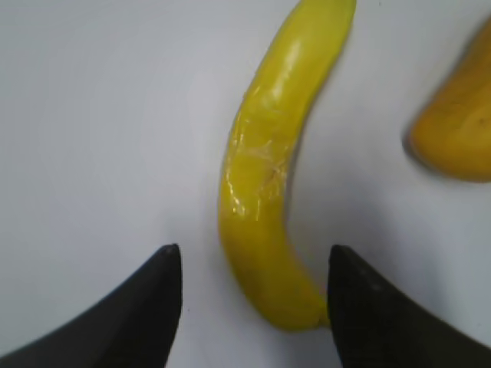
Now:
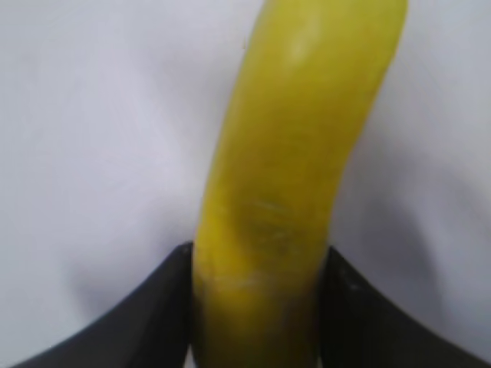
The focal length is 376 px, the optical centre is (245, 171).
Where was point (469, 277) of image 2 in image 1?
[344, 183]
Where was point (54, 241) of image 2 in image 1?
[120, 136]
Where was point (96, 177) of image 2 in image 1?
[150, 103]
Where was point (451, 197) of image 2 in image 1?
[336, 137]
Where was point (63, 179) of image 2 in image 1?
[132, 102]
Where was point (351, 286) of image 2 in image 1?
on the gripper
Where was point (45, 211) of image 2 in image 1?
[119, 118]
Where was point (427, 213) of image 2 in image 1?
[324, 144]
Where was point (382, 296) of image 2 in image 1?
on the gripper
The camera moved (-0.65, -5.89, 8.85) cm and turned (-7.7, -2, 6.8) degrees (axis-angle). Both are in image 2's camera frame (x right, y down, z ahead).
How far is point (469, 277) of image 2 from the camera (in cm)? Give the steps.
In image 1: (344, 183)
Lens distortion: small
Corrected for the turn = (344, 183) rotated by (7.7, 2, -6.8) degrees = (357, 119)
Shift in y = 119 - 277 = -158 px
Pixels from centre = 119 - 171 = -52 px
Depth = (focal length * move down - pixels from centre * move ahead) / shift = (376 * (-5.89) - (-52) * 8.85) / (-158) = (-2214.64 - (-460.2)) / (-158) = -1754.44 / (-158) = 11.1 cm
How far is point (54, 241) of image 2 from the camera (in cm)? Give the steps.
In image 1: (120, 136)
Lens distortion: small
Corrected for the turn = (120, 136) rotated by (7.7, 2, -6.8) degrees = (126, 99)
Shift in y = 99 - 241 = -142 px
Pixels from centre = 99 - 171 = -72 px
Depth = (focal length * move down - pixels from centre * move ahead) / shift = (376 * (-5.89) - (-72) * 8.85) / (-142) = (-2214.64 - (-637.2)) / (-142) = -1577.44 / (-142) = 11.1 cm
